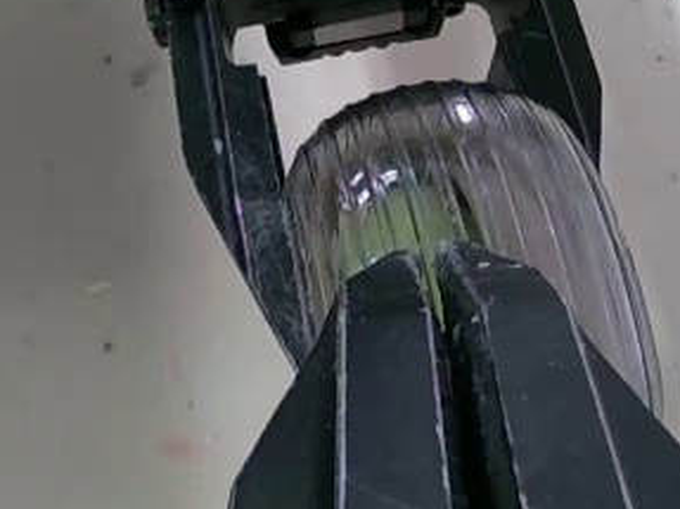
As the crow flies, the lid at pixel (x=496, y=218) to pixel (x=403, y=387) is 5.5cm.
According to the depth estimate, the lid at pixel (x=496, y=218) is 11.9cm from the camera.
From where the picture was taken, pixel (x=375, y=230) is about 12.1cm away.
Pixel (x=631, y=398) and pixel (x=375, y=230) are 5.8cm apart.
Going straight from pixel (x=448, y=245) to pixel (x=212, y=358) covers 12.1cm.
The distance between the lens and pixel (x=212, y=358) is 21.1cm.
